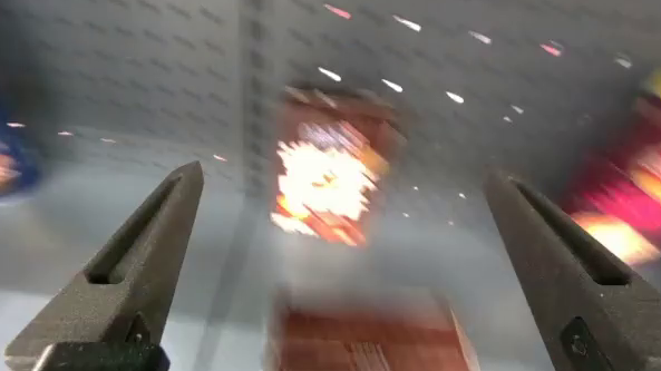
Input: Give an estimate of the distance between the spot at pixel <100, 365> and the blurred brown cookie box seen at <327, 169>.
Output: 11.3 inches
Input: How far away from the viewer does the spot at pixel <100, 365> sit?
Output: 2.2 inches
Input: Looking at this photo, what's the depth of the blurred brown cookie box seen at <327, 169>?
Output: 13.3 inches
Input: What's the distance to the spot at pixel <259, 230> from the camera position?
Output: 15.4 inches
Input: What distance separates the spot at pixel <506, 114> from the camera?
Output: 12.9 inches
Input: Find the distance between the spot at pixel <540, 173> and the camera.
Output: 14.4 inches
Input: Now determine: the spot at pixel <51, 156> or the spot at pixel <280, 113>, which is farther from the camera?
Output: the spot at pixel <51, 156>
